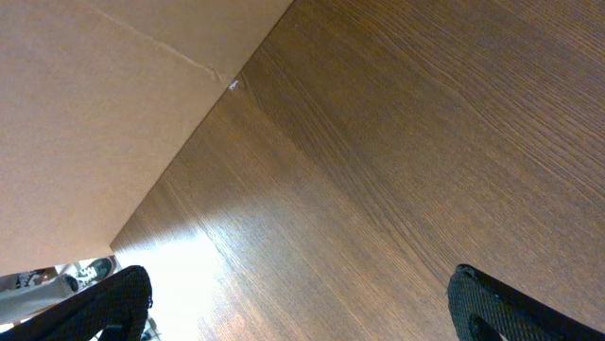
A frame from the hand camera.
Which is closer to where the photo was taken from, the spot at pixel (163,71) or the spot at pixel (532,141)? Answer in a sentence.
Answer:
Of the spot at pixel (163,71) and the spot at pixel (532,141), nearest the camera position is the spot at pixel (532,141).
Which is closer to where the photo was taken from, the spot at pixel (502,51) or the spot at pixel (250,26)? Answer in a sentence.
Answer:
Of the spot at pixel (502,51) and the spot at pixel (250,26), nearest the camera position is the spot at pixel (502,51).
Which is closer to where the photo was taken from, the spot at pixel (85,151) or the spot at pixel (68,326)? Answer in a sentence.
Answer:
Of the spot at pixel (85,151) and the spot at pixel (68,326), nearest the camera position is the spot at pixel (68,326).
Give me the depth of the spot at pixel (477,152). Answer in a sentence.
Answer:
The distance between the lens and the spot at pixel (477,152) is 34.1 centimeters.
